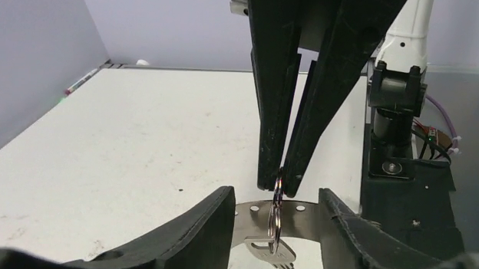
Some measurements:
From the look of it, the silver key near (280, 259) is 17.3 cm from the camera.
In the left-right direction, the silver key near (280, 259) is displaced from the claw by 0.2 cm to the right.
